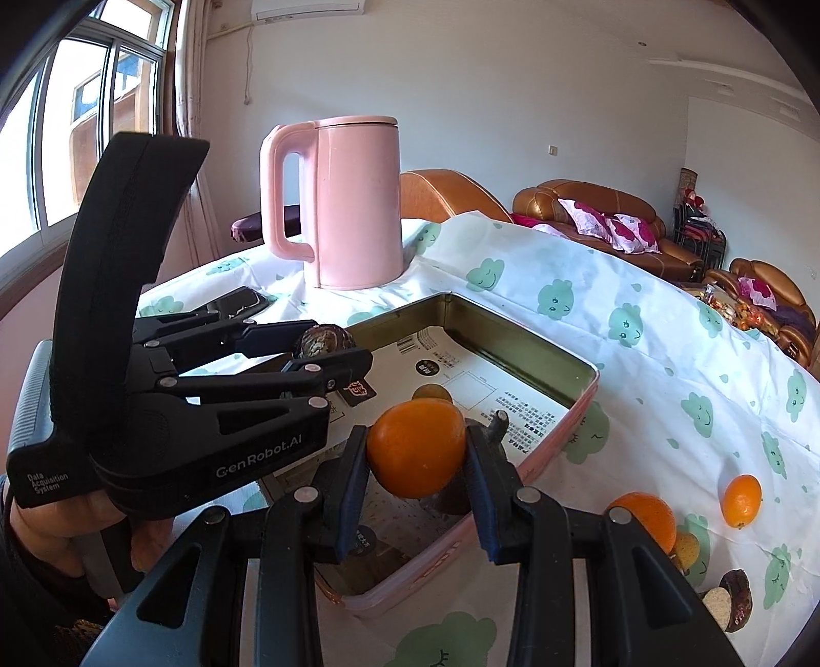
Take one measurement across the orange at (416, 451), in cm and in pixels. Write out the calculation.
Physical size ≈ 3.6 cm
Endpoints: (416, 398), (416, 499)
Apparent size = 499 - 398 = 101 px
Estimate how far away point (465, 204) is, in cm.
116.1
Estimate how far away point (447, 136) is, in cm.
199.4
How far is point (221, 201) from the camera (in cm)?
177.0
